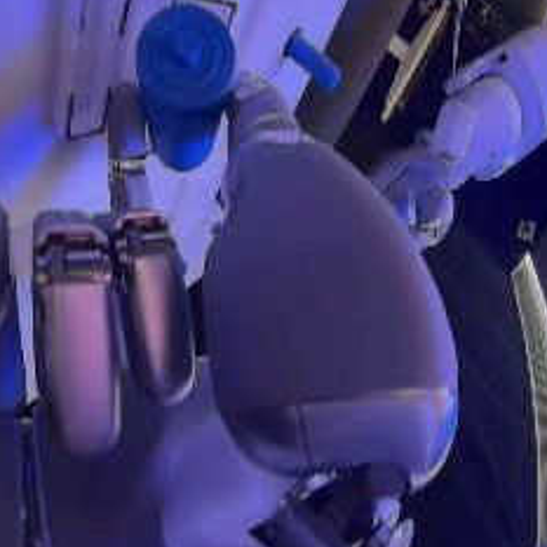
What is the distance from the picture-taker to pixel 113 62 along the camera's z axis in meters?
0.103

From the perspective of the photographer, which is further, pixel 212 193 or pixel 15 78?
pixel 212 193

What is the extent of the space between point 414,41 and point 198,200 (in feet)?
5.098

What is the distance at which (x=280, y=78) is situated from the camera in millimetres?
235

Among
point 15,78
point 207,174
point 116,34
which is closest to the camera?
point 15,78

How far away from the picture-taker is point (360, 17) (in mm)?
326

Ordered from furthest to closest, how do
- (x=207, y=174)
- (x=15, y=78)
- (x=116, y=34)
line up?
(x=207, y=174) → (x=116, y=34) → (x=15, y=78)

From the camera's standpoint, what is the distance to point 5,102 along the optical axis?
7.5 centimetres

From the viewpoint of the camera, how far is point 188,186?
0.749 feet

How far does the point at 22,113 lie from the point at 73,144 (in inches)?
1.24

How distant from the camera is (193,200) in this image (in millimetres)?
250

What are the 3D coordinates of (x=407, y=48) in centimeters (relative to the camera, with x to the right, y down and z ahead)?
(70.1, -82.3, 133.3)

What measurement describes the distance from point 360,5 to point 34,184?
35.7 cm

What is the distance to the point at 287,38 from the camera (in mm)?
206

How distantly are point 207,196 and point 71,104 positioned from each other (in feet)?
0.545

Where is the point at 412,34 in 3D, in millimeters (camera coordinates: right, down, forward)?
(757, -904, 1354)

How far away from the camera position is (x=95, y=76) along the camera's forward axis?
10.1cm

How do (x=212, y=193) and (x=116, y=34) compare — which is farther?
(x=212, y=193)

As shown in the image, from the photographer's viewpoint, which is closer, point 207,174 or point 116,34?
point 116,34

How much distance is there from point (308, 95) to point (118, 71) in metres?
0.267

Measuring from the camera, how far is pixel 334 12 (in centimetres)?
25.3

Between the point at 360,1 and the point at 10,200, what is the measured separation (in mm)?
364

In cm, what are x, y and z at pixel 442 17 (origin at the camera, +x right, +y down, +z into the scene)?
(87.9, -90.3, 122.9)
